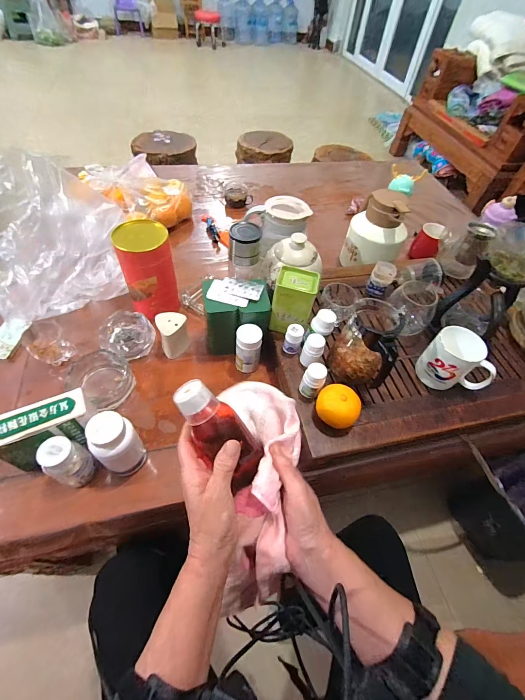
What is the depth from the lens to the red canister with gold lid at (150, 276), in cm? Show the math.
Edge pixels: (134, 220), (165, 312)
Real span parallel to the image plane: about 20.5 cm
Span in pixels = sqrt((165 - 134)^2 + (312 - 220)^2) = 97 px
Focal length: about 320 px
Depth = focal length * real span / span in pixels = 320 * 20.5 / 97 = 67.6 cm
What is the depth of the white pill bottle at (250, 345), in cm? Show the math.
Edge pixels: (250, 323), (246, 373)
Real span parallel to the image plane: about 10.3 cm
Span in pixels = sqrt((250 - 246)^2 + (373 - 323)^2) = 50 px
Depth = focal length * real span / span in pixels = 320 * 10.3 / 50 = 65.9 cm
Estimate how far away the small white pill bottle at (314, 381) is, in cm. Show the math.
Edge pixels: (320, 363), (306, 399)
Real span parallel to the image plane: about 6.8 cm
Span in pixels = sqrt((320 - 306)^2 + (399 - 363)^2) = 39 px
Depth = focal length * real span / span in pixels = 320 * 6.8 / 39 = 55.8 cm
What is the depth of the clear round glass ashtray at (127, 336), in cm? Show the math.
Edge pixels: (99, 336), (156, 336)
Real span parallel to the image plane: about 12.4 cm
Span in pixels = 156 - 99 = 57 px
Depth = focal length * real span / span in pixels = 320 * 12.4 / 57 = 69.6 cm
